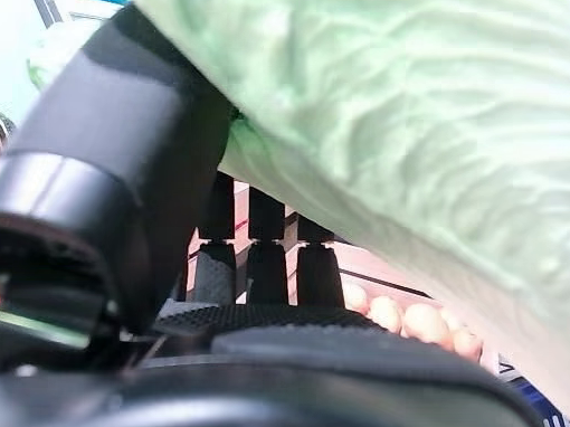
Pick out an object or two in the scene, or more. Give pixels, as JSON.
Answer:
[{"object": "leaves", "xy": [408, 107]}]

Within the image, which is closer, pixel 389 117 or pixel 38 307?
pixel 38 307

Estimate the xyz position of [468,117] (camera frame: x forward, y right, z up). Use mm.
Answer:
(78, 38, 20)

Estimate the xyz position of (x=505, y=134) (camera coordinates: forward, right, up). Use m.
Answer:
(0.079, 0.046, 0.017)

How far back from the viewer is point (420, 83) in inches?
3.01

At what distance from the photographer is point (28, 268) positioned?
0.161ft

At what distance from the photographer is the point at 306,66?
0.073 metres

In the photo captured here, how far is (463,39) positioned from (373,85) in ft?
0.068

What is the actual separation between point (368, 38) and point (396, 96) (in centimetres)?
1.3

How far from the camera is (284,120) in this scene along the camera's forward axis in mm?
76

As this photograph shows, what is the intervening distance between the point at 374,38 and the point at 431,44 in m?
0.012

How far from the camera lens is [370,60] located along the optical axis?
75 mm

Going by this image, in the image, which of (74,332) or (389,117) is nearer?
(74,332)

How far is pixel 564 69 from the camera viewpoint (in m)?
0.082

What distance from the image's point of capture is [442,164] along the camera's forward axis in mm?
80

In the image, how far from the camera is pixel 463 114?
0.256ft
